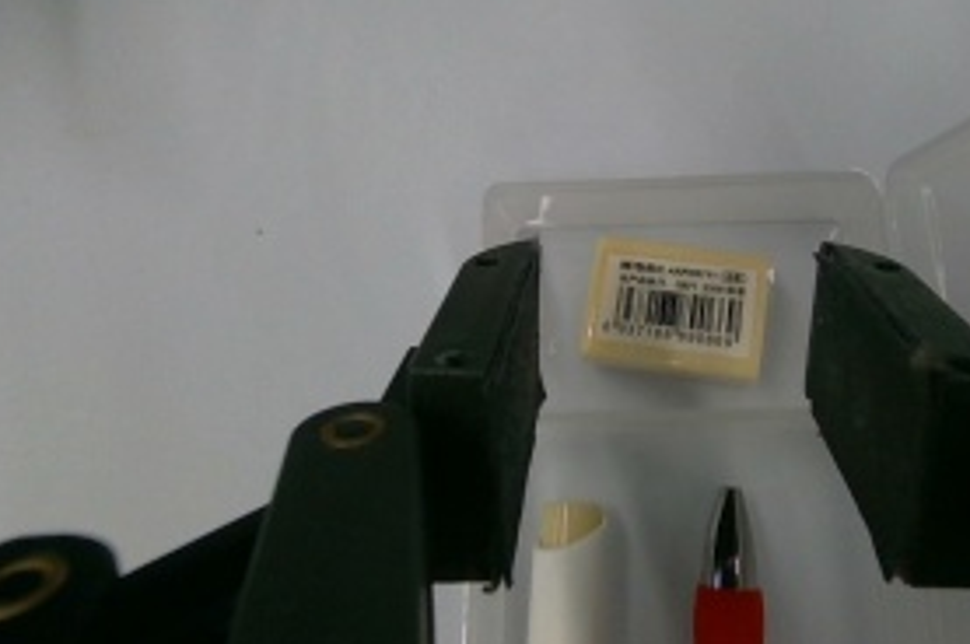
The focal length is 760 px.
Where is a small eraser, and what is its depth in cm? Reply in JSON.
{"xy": [677, 299], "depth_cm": 13.7}
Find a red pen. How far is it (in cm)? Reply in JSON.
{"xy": [730, 596], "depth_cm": 12.3}
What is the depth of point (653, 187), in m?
0.161
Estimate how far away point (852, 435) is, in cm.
8.0
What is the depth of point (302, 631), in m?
0.048
